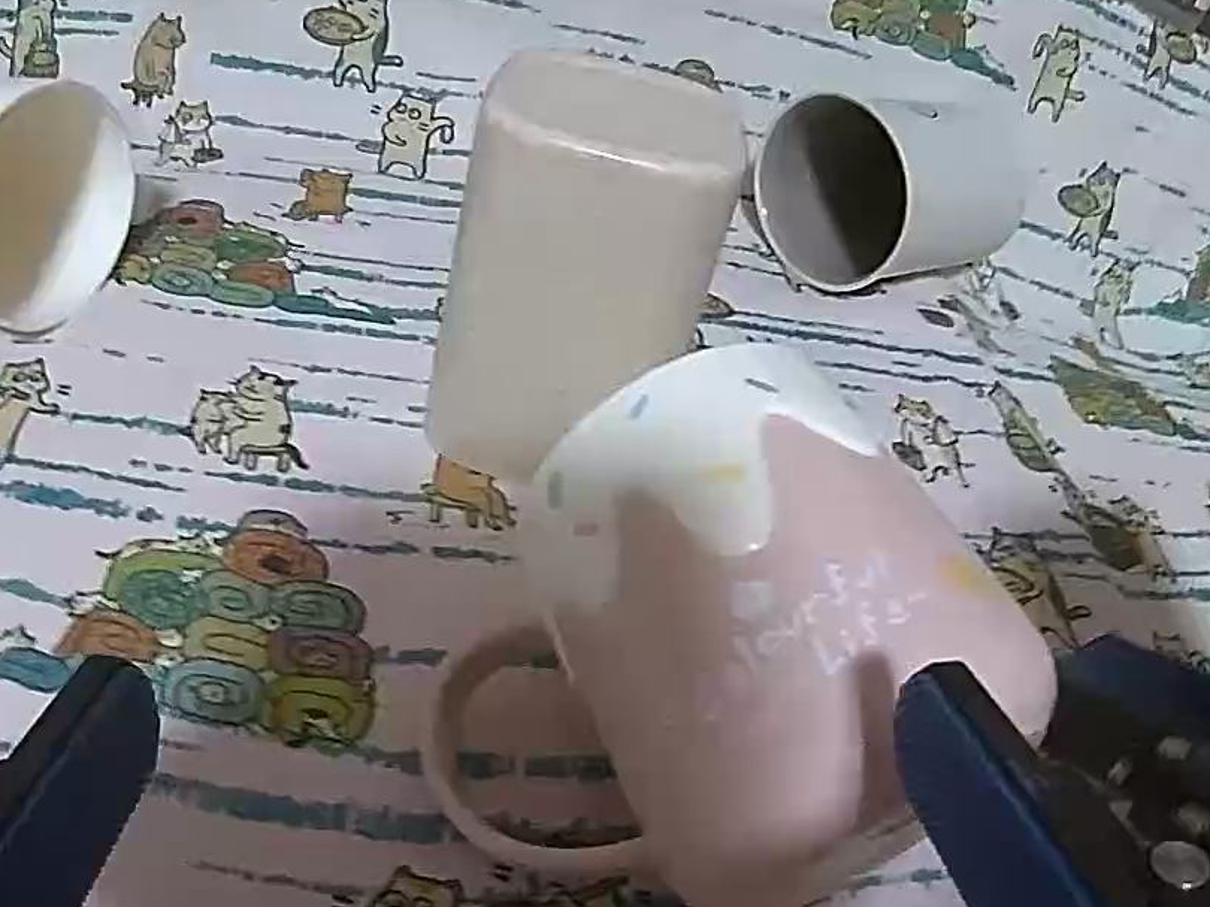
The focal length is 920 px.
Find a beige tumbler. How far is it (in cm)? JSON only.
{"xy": [584, 260], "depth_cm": 21.0}
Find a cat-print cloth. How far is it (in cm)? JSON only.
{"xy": [286, 335], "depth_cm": 28.8}
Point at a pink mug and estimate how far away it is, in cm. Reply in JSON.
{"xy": [764, 619], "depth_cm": 14.0}
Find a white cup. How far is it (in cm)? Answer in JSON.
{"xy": [32, 200], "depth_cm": 27.6}
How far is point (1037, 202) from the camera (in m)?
0.43
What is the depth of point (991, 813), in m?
0.08
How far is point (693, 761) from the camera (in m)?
0.14
